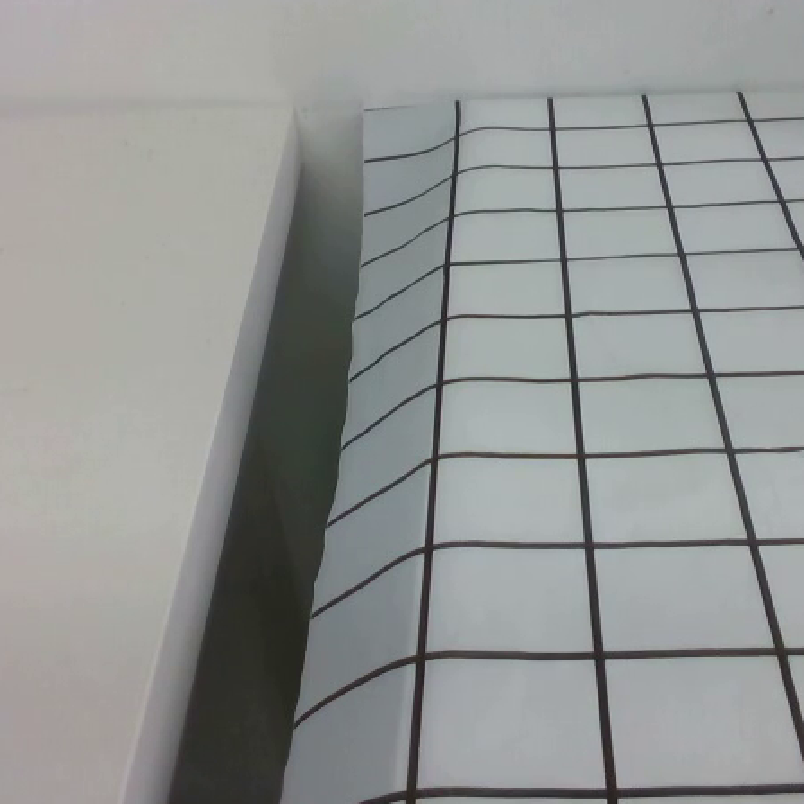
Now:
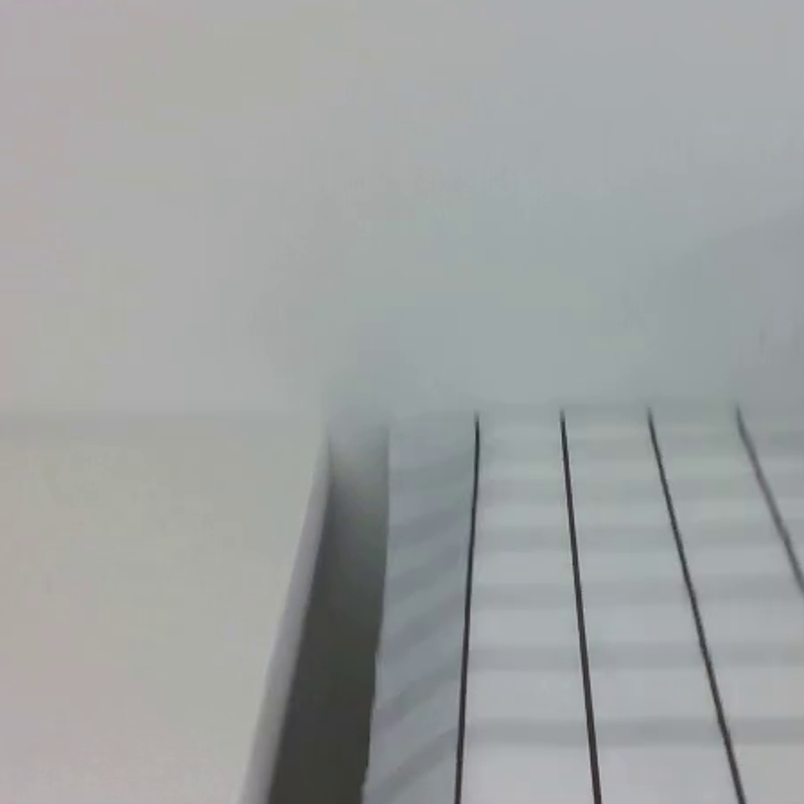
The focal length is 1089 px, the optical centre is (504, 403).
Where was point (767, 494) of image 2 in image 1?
[768, 175]
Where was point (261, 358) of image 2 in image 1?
[216, 31]
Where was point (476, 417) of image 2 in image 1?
[457, 102]
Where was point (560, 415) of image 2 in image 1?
[548, 100]
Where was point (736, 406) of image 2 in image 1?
[739, 84]
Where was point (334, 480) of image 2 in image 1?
[305, 166]
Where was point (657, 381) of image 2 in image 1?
[654, 56]
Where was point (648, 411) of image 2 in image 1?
[643, 95]
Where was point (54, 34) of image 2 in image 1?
out of view
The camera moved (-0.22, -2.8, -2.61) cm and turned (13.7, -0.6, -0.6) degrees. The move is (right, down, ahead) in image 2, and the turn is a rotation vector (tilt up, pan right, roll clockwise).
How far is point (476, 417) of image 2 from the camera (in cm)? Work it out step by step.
Match in image 1: (457, 102)
Lens distortion: small
With the camera's turn undone = (457, 102) rotated by (-13.7, 0.6, 0.6) degrees = (472, 369)
Shift in y = 369 - 417 = -48 px
Pixels from centre = 369 - 403 = -34 px
Depth = (focal length * move down - pixels from centre * move ahead) / shift = (1089 * (-2.8) - (-34) * (-2.61)) / (-48) = (-3049.2 - 88.74) / (-48) = -3137.94 / (-48) = 65.4 cm
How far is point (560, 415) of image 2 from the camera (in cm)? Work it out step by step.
Match in image 1: (548, 100)
Lens distortion: small
With the camera's turn undone = (548, 100) rotated by (-13.7, 0.6, 0.6) degrees = (559, 368)
Shift in y = 368 - 415 = -47 px
Pixels from centre = 368 - 403 = -35 px
Depth = (focal length * move down - pixels from centre * move ahead) / shift = (1089 * (-2.8) - (-35) * (-2.61)) / (-47) = (-3049.2 - 91.35) / (-47) = -3140.55 / (-47) = 66.8 cm
